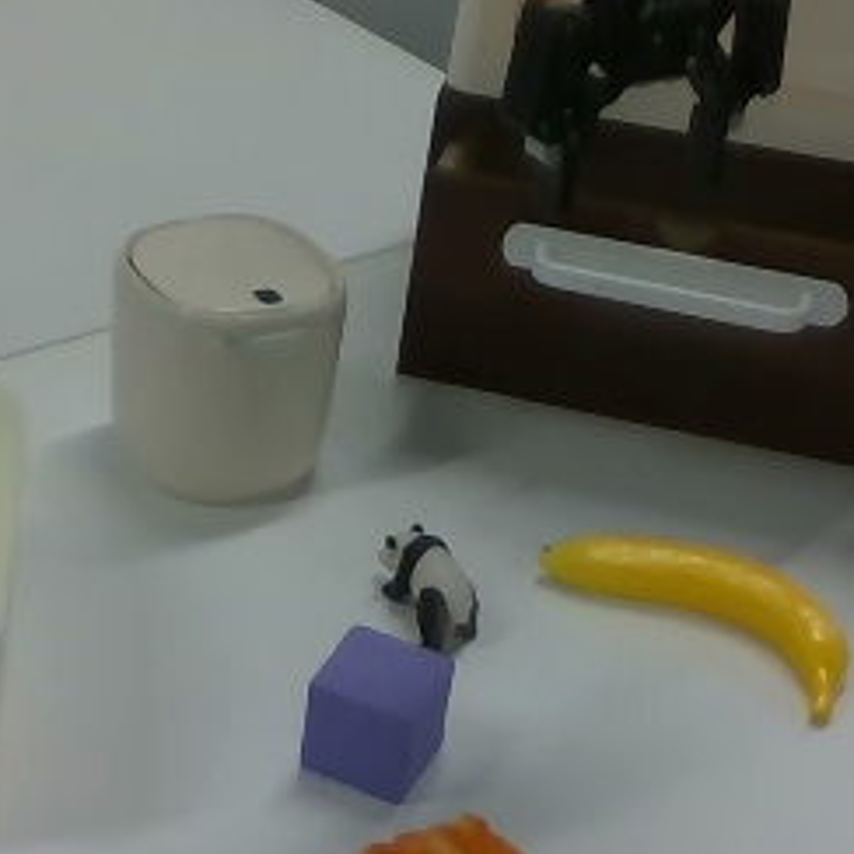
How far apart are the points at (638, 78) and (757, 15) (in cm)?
7.1
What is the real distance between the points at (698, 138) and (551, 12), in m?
0.138
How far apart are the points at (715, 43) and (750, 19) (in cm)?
3.3
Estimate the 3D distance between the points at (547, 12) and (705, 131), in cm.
13.4
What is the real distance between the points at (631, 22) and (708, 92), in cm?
8.7
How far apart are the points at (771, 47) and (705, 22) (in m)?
0.056
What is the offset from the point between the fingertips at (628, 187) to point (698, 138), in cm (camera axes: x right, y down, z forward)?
3.7, -2.6, 1.3
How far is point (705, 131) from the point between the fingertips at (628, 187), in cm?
5.0
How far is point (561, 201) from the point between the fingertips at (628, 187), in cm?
5.0
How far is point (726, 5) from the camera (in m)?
1.013
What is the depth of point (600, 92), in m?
0.995
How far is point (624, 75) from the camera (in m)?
0.996
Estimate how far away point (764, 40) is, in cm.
103.5
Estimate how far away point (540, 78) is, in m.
0.982
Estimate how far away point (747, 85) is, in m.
1.052
